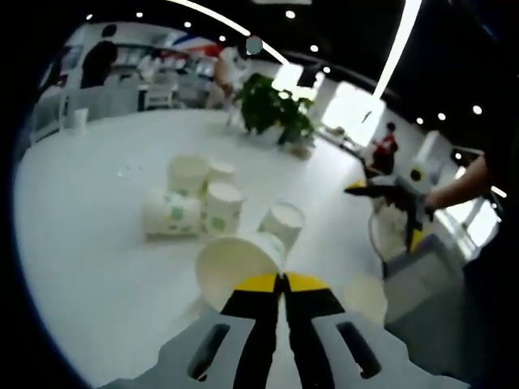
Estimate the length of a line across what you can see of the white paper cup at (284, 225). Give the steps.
True span ≈ 5.0 cm
Opposite edges: (266, 213), (297, 233)
Span in pixels = sqrt((297 - 266)^2 + (233 - 213)^2) = 37 px
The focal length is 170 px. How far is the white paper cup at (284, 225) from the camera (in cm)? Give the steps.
Distance = focal length * true span / span in pixels = 170 * 5.0 / 37 = 23.0 cm
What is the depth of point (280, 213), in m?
0.23
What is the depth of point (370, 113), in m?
2.64
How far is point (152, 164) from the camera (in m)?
0.34
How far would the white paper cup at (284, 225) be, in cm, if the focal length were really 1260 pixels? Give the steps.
Distance = focal length * true span / span in pixels = 1260 * 5.0 / 37 = 170.3 cm
